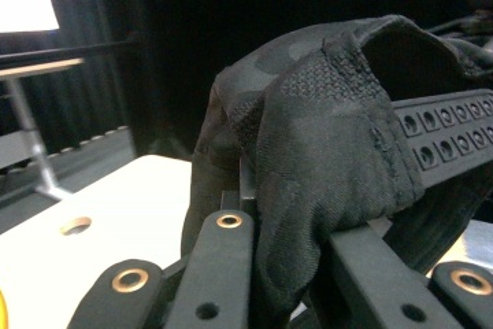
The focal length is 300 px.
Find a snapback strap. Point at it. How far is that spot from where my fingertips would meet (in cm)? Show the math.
Where the fingertips would meet: at (266, 184), depth ≈ 11.4 cm
Snapback strap: at (462, 135), depth ≈ 9.2 cm
Ahead = object depth − fingertip depth = 9.2 − 11.4 = -2.2 cm
Right of the fingertips ≈ 6.0 cm
Down from the fingertips ≈ -1.7 cm
Distance = √(ahead² + right² + down²) = √((-2.2)² + 6.0² + (-1.7)²) = 6.6 cm
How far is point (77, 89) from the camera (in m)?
2.203
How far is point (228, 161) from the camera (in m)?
0.112
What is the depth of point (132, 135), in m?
1.611
